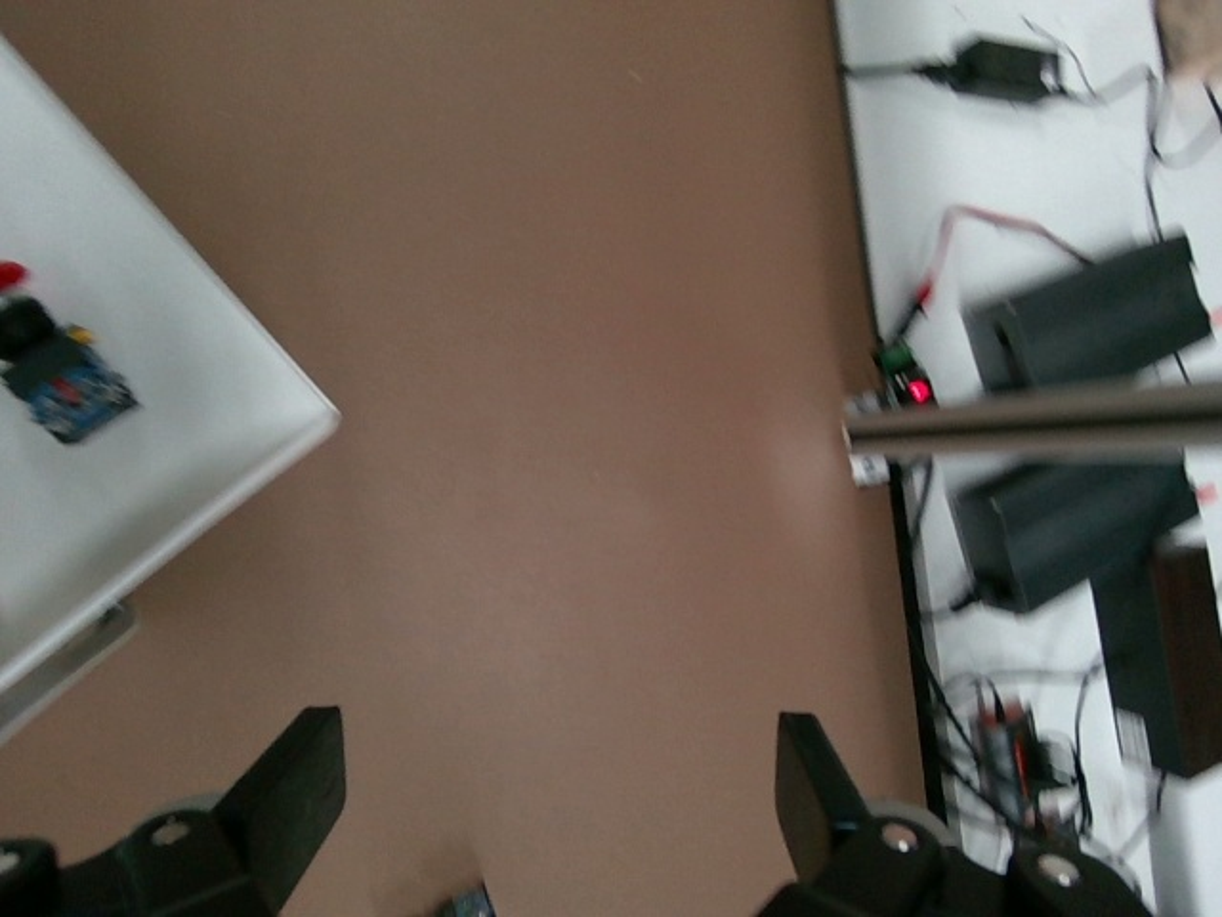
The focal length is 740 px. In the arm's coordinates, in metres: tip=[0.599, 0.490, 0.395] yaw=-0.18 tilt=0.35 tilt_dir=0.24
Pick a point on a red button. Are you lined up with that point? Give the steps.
Red button: at (10, 276)
Going straight down, the gripper lands at: (422, 558)
Error right in the picture: about -0.195 m
Error up in the picture: about 0.152 m
Picture right, in the arm's axes = (cos(yaw), sin(yaw)) = (cos(-0.18), sin(-0.18)) = (0.984, -0.179)
Picture up, in the arm's axes = (-sin(yaw), cos(yaw)) = (0.179, 0.984)
Move = error right * picture right + error up * picture up = -0.195 * (0.984, -0.179) + 0.152 * (0.179, 0.984) = (-0.165, 0.184) m
New position = tip + move = (0.599, 0.490) + (-0.165, 0.184) = (0.434, 0.674) m
Length of the move = sqrt((-0.165)^2 + 0.184^2) = 0.247 m
Lined up (within 0.02 m)? 0.247 >= 0.02, so no
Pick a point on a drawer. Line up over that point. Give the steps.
Drawer: at (174, 516)
Going straight down, the gripper lands at: (422, 558)
Error right in the picture: about -0.126 m
Error up in the picture: about 0.041 m
Picture right, in the arm's axes = (cos(yaw), sin(yaw)) = (cos(-0.18), sin(-0.18)) = (0.984, -0.179)
Picture up, in the arm's axes = (-sin(yaw), cos(yaw)) = (0.179, 0.984)
Move = error right * picture right + error up * picture up = -0.126 * (0.984, -0.179) + 0.041 * (0.179, 0.984) = (-0.117, 0.063) m
New position = tip + move = (0.599, 0.490) + (-0.117, 0.063) = (0.482, 0.553) m
Length of the move = sqrt((-0.117)^2 + 0.063^2) = 0.133 m
Lined up before the move (within 0.02 m)? 0.133 >= 0.02, so no
